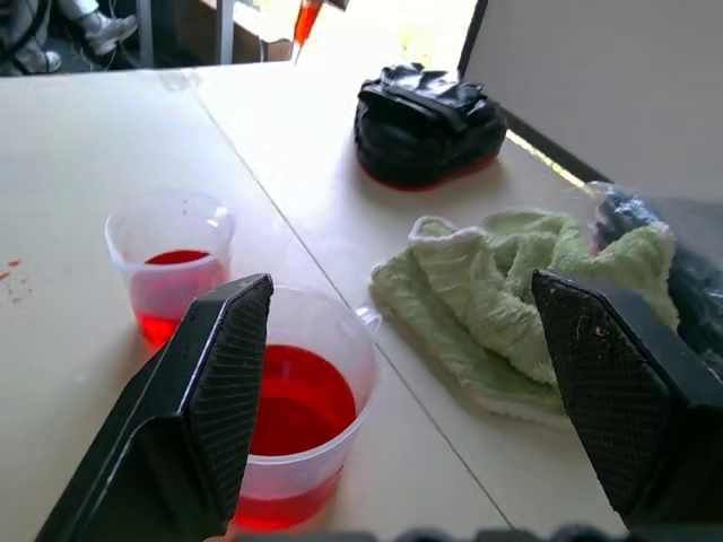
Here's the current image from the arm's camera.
[request] Depth-wise, which is further back, pixel (196,98) or pixel (327,263)?
A. pixel (327,263) B. pixel (196,98)
[reply] B
[request] Is pixel (328,505) out past 100 millimeters from the camera?
A. Yes B. No
[reply] A
[request] Determine whether pixel (398,341) is positioned at a distance of less than 800 millimeters from the camera.
A. No B. Yes
[reply] B
[request] Which of the two, pixel (373,390) or pixel (632,216), is further from the camera?
A. pixel (632,216) B. pixel (373,390)
[reply] A
